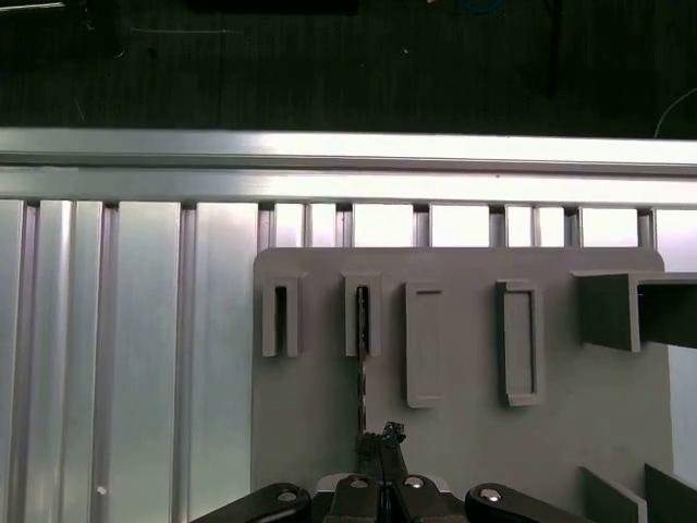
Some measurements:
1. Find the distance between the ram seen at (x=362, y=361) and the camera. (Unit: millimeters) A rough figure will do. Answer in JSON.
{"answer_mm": 194}
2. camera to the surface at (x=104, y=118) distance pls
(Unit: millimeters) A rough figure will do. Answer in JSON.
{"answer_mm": 1035}
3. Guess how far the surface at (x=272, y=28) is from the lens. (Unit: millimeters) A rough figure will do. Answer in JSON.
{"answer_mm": 1058}
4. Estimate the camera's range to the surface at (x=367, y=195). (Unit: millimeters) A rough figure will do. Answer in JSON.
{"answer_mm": 222}
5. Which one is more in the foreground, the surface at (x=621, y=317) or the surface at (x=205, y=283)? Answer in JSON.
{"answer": "surface at (x=621, y=317)"}
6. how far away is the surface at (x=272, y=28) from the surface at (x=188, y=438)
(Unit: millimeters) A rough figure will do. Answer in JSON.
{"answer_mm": 1086}
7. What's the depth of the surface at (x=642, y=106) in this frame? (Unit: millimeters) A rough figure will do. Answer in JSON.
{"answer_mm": 1097}
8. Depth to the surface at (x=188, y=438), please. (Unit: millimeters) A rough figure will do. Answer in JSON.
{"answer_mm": 213}
